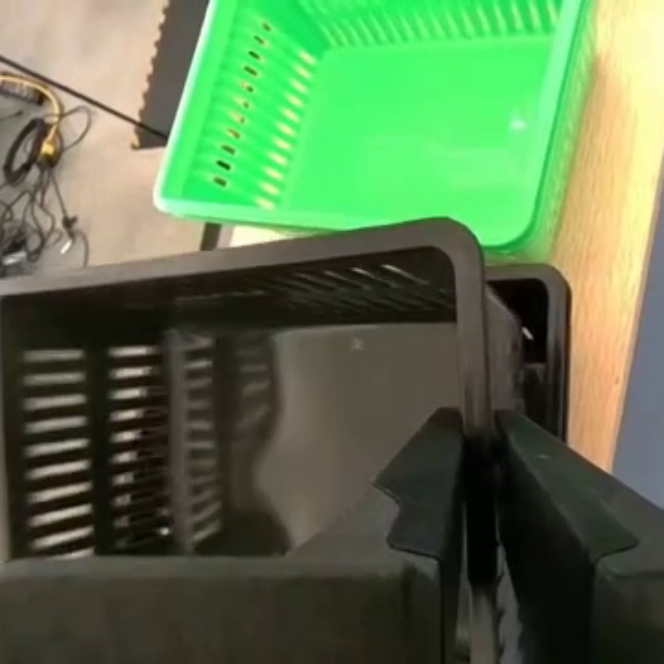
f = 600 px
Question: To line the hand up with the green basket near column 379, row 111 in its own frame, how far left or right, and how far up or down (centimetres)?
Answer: left by 3.1, up by 5.9

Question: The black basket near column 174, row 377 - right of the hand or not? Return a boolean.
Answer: false

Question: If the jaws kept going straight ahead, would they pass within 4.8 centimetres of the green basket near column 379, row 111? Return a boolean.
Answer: false

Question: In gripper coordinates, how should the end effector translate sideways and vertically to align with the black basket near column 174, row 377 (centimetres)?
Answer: left by 9.3, down by 2.4

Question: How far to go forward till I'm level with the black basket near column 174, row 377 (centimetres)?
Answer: 8.4

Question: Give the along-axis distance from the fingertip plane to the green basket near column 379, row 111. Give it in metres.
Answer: 0.188

